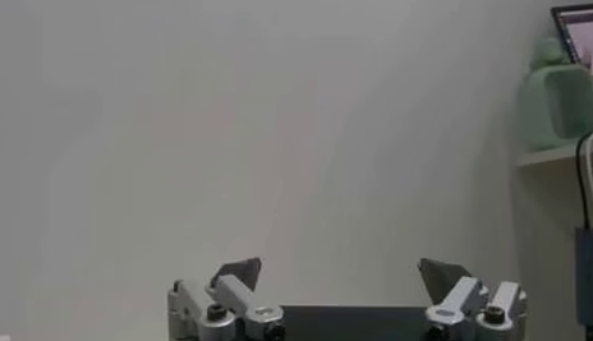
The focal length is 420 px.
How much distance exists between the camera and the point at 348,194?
2.190ft

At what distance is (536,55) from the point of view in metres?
0.65

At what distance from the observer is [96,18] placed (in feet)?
2.15

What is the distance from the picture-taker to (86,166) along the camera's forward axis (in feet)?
2.08

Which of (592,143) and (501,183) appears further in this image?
(501,183)

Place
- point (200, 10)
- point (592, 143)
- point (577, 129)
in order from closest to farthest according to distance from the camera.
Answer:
point (592, 143), point (577, 129), point (200, 10)

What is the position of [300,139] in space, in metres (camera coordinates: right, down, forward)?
(0.008, -0.049, 0.669)

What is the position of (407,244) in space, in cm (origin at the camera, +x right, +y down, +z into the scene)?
(18.0, 12.0, 66.9)

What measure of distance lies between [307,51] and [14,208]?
19.41 inches

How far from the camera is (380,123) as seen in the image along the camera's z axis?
26.84 inches

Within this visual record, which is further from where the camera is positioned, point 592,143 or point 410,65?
point 410,65

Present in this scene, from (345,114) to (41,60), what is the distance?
0.47m

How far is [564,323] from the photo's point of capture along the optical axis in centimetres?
67.6

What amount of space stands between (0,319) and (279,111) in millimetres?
493

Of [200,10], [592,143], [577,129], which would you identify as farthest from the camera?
[200,10]

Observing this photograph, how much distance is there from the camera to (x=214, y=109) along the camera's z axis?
0.66 metres

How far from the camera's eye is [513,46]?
0.71 metres

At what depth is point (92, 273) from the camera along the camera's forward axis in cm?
62.3

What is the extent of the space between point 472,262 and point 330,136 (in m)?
0.31

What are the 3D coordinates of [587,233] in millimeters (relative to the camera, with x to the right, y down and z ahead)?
(358, 77, 491)

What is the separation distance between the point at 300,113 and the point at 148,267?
328mm

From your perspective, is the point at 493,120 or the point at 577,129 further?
the point at 493,120

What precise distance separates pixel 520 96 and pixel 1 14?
0.81m
